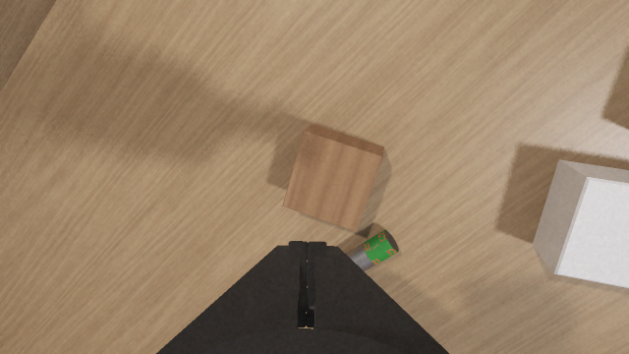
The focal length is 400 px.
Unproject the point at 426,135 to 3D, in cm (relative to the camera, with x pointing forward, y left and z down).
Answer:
(21.1, -5.9, -2.2)

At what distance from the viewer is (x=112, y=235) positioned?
269mm

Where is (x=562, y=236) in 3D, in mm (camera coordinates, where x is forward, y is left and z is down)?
(183, -113, 27)

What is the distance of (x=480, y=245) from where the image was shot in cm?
22.2

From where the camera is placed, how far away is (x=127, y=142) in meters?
0.247

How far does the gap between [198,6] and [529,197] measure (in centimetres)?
20.3

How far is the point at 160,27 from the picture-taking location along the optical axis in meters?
0.223

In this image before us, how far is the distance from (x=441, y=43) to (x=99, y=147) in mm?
210

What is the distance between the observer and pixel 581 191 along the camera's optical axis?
174 mm

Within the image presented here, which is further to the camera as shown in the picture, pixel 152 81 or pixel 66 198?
pixel 66 198

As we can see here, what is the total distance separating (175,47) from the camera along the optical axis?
22.4 centimetres

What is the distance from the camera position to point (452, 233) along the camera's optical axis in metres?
0.223

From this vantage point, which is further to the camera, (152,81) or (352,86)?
(152,81)

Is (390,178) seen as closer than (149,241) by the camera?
Yes

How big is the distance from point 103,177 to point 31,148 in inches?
2.08

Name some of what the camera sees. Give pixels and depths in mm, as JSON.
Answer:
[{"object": "block", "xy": [332, 176], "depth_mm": 202}, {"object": "battery", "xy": [373, 251], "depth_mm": 220}]

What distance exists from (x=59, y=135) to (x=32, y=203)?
0.057 m

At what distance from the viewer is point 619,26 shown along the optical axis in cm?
18.1
